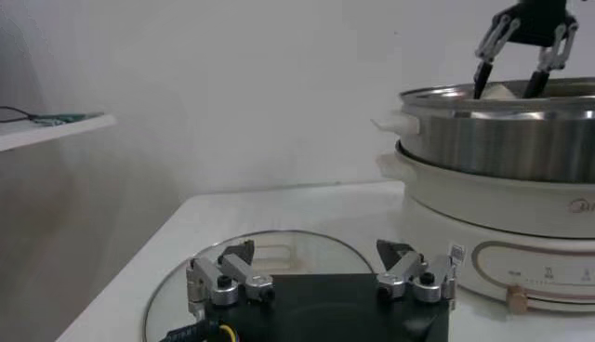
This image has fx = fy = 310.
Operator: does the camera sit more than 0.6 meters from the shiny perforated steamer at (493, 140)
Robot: no
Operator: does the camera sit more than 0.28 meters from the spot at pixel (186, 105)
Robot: yes
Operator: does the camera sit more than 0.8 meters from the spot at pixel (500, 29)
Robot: no
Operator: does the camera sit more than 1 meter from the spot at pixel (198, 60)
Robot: no
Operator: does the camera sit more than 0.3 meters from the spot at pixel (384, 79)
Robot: yes
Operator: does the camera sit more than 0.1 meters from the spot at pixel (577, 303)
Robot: yes
